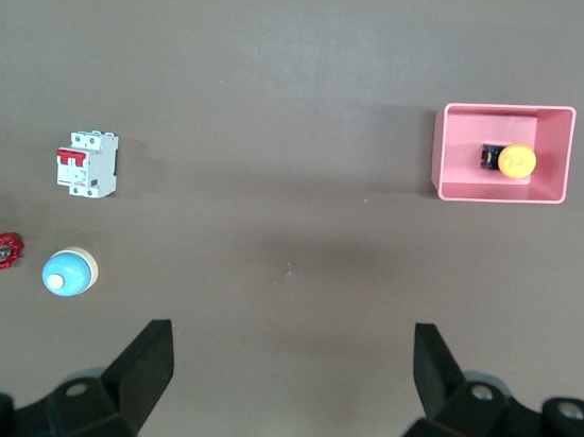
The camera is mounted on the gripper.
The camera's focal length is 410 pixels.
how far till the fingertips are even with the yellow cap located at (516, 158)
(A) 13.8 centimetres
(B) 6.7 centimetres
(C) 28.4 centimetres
(C)
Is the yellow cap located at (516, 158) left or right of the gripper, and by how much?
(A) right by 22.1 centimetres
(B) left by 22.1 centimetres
(A)
